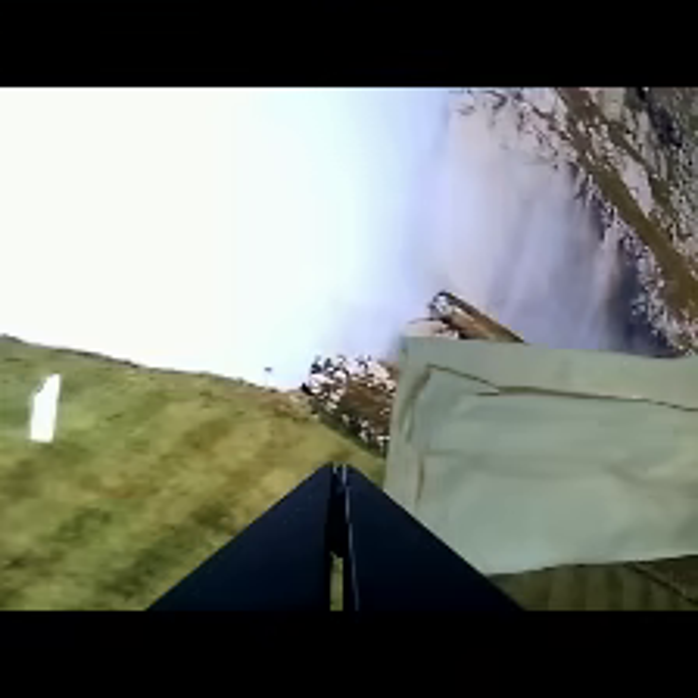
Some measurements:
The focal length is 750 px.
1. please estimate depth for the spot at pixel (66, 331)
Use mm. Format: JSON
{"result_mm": 383}
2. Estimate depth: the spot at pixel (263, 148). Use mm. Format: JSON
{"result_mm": 415}
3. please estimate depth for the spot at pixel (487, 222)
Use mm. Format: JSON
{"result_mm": 480}
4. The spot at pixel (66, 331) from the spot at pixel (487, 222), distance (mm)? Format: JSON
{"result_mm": 266}
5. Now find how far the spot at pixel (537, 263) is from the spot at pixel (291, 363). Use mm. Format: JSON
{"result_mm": 185}
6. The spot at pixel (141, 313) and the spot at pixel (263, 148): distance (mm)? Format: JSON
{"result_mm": 113}
